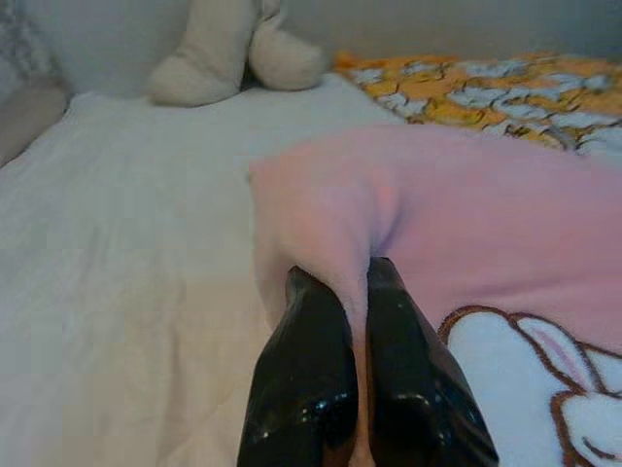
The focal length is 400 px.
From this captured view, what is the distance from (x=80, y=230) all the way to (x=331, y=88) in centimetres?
70.2

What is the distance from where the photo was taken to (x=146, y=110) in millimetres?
947

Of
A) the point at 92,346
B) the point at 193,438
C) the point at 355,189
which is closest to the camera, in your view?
the point at 355,189

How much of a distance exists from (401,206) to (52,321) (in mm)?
416

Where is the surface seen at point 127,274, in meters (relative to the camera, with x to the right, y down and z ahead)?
(-0.214, 0.047, 0.457)

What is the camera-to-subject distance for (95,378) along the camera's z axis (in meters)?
0.343

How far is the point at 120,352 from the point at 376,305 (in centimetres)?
36.3

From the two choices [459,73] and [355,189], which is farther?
[459,73]

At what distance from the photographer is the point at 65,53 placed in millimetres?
1046

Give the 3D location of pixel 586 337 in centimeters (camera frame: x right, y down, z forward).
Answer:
(8.0, 3.0, 11.6)

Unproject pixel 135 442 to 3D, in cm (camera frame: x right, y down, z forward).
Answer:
(-13.4, 15.6, 29.7)

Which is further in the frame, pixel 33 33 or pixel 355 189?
pixel 33 33

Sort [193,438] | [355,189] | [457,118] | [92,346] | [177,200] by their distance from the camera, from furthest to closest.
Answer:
1. [457,118]
2. [177,200]
3. [92,346]
4. [193,438]
5. [355,189]

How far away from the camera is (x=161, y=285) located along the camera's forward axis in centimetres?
44.0

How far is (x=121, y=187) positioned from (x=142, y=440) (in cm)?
45.1

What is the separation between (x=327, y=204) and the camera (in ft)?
0.312

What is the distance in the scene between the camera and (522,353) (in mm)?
108

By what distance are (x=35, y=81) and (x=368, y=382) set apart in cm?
116.2

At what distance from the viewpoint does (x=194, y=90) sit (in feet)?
3.125

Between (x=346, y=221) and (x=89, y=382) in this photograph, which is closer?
(x=346, y=221)

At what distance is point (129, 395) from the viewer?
1.078ft

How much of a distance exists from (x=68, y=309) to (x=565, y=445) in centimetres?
45.0

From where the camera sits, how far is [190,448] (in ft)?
0.962
